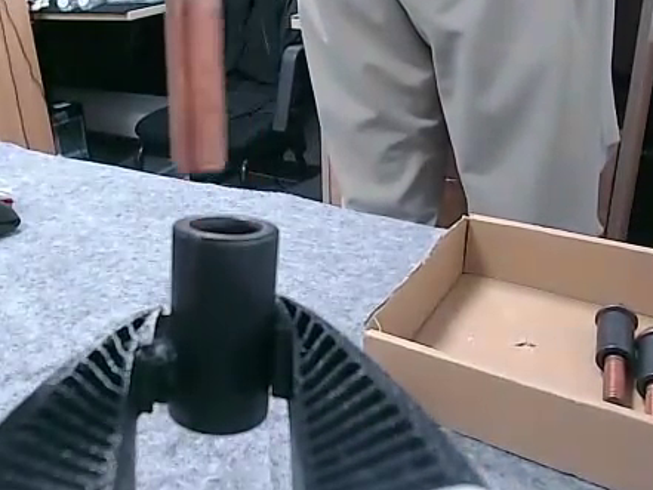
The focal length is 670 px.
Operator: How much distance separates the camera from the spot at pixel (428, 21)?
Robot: 24.4 in.
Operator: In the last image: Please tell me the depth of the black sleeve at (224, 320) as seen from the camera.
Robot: 4.6 in.
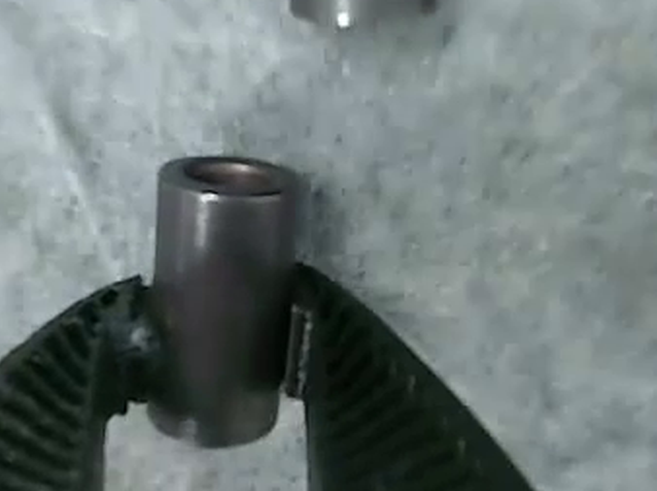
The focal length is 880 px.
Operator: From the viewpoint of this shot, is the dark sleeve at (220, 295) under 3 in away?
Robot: Nope.
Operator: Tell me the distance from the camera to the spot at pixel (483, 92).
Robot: 4.8 in.
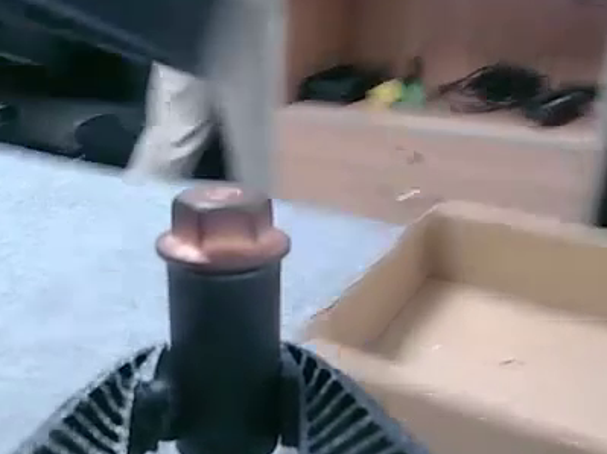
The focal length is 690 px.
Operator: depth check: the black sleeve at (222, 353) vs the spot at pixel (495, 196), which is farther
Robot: The spot at pixel (495, 196).
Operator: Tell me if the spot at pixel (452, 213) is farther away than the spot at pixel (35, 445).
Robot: Yep.
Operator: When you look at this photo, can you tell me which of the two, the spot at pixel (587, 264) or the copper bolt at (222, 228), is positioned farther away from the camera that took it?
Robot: The spot at pixel (587, 264).
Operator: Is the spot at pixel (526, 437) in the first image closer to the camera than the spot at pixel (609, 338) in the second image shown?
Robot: Nope.
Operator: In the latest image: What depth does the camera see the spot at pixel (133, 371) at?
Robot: 4.3 in.
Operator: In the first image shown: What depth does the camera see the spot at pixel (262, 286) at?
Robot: 4.7 in.
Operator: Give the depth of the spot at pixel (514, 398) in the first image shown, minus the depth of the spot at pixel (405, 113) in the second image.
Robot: 7.0 in.
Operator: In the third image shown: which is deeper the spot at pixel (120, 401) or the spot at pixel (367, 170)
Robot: The spot at pixel (367, 170).
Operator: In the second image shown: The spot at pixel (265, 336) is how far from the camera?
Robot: 4.8 in.
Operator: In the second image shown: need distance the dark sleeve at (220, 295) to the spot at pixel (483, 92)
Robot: 1.8 in.
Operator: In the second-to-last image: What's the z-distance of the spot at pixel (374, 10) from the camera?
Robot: 4.4 in.
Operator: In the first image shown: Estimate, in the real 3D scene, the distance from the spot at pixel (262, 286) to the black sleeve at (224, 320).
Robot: 0.4 in.
